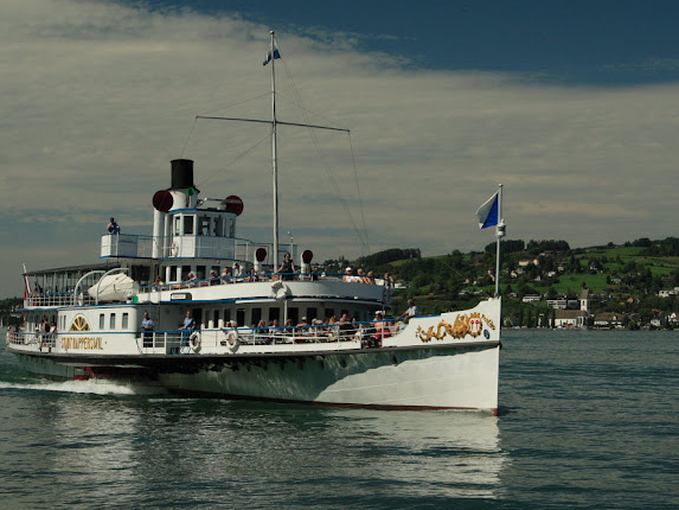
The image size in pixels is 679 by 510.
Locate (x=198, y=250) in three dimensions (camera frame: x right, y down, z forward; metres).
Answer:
(-5.65, -0.16, 34.99)

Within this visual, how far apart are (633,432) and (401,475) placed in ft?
35.0

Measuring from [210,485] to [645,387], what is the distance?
102ft

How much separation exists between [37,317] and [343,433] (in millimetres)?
24738

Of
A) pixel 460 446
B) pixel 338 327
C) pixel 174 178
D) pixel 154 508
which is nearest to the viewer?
pixel 154 508

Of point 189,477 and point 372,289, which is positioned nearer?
point 189,477

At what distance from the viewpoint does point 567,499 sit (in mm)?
17400

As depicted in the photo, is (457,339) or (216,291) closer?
(457,339)

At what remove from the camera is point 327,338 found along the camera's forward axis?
27107 mm

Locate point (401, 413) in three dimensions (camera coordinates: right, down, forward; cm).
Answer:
(188, 484, 2669)

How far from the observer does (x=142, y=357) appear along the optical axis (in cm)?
3136

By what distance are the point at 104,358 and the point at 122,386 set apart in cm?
135

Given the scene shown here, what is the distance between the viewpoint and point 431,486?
18.2 m

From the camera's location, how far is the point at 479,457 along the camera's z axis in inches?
831

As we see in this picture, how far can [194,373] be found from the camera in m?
30.9

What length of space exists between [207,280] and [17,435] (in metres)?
8.27

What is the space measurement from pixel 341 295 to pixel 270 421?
5.07 meters

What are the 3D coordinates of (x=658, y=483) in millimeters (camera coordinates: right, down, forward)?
(6978, 4994, 19079)

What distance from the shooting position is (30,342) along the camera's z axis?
41920 millimetres

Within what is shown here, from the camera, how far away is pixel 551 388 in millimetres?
41426

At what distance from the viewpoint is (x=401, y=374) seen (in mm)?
26301

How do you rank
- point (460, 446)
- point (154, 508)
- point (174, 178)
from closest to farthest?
point (154, 508) < point (460, 446) < point (174, 178)

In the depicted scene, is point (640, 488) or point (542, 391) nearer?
point (640, 488)
